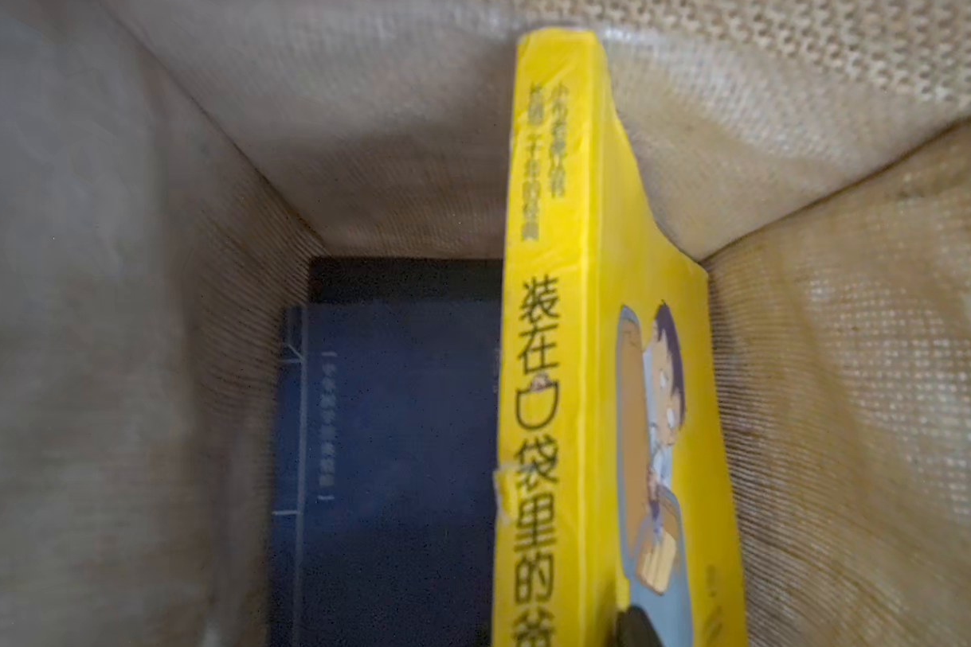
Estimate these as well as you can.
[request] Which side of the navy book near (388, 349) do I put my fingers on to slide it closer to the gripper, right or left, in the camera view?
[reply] left
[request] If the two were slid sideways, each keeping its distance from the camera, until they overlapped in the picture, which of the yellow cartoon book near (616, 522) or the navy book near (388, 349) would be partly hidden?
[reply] the navy book
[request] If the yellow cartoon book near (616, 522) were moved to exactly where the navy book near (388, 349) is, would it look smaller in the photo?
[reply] yes
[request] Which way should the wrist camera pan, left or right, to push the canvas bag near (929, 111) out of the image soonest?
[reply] left
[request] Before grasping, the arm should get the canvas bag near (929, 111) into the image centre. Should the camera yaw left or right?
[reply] right
